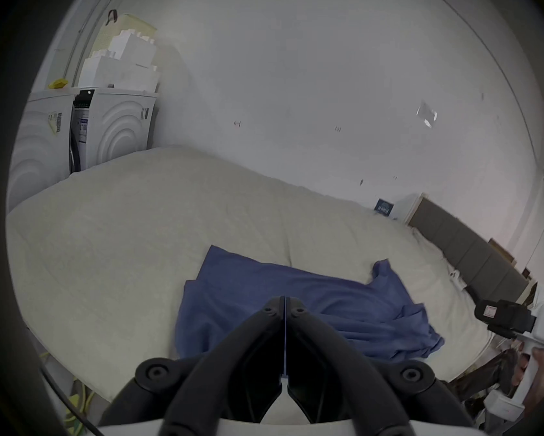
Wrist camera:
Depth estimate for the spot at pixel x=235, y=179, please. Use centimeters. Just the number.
87.3

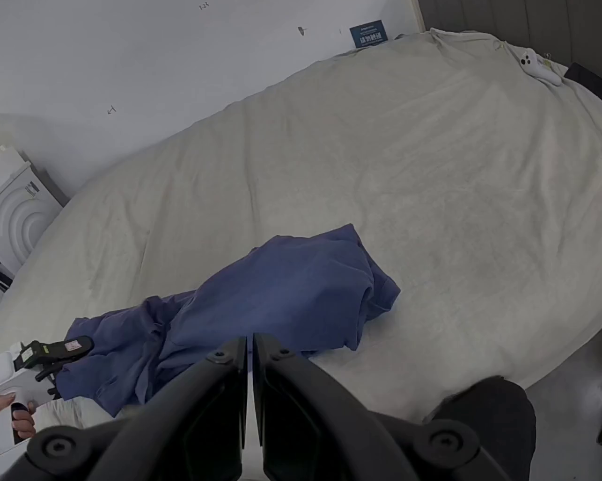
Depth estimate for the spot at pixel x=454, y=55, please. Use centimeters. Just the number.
58.5

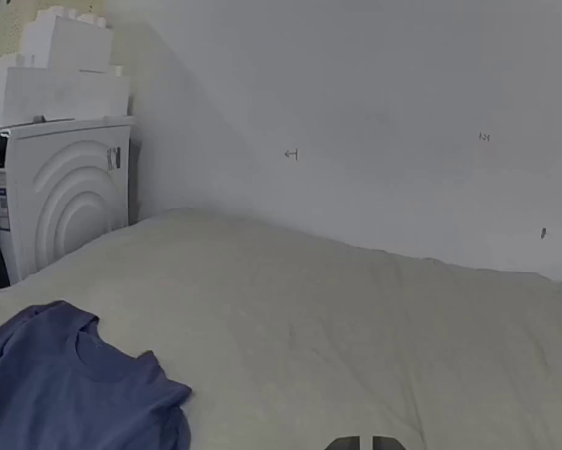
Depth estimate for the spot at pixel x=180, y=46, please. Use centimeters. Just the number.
123.2

